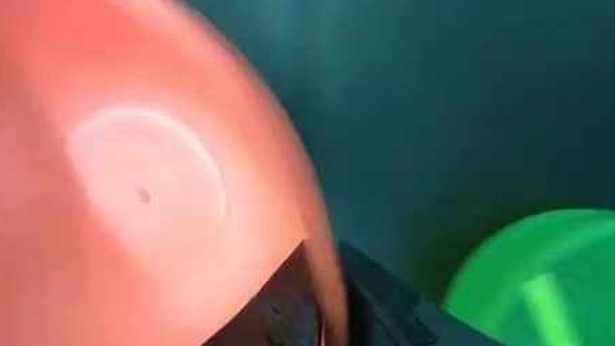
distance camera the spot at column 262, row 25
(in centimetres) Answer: The spot at column 262, row 25 sits about 16.6 centimetres away.
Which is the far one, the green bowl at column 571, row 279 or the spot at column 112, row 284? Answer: The green bowl at column 571, row 279 is more distant.
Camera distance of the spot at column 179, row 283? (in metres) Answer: Roughly 0.138 metres.
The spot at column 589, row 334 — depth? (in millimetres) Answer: Estimated at 198 millimetres.
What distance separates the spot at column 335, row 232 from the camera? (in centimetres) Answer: 18.4 centimetres, roughly.
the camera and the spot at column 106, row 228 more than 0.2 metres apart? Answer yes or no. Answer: No.
